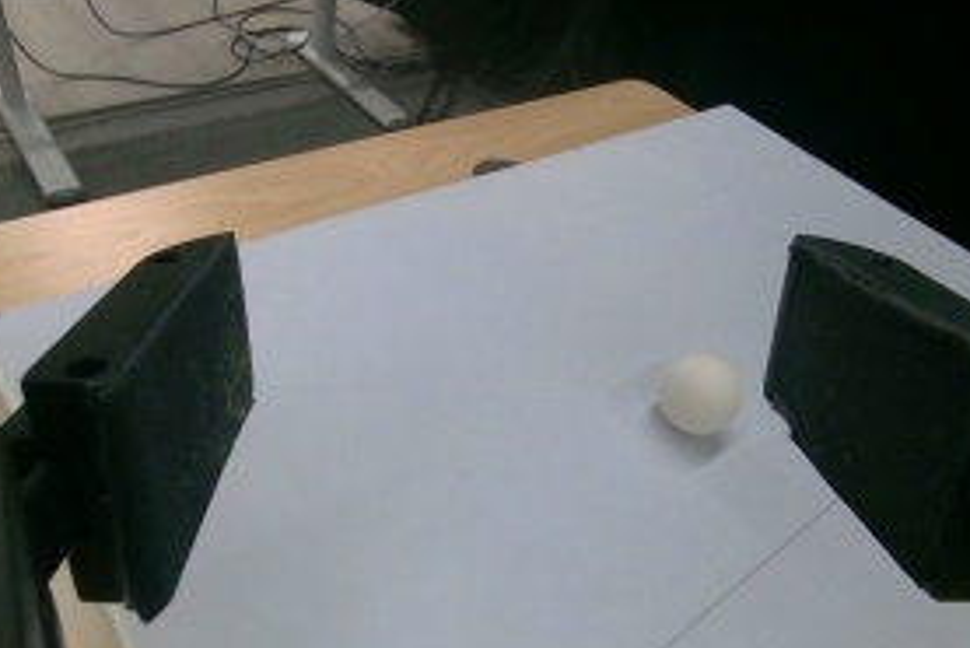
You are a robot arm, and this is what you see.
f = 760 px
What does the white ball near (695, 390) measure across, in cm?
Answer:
That'd be about 3.8 cm.
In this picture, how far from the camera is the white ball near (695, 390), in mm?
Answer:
I'd say 362 mm.
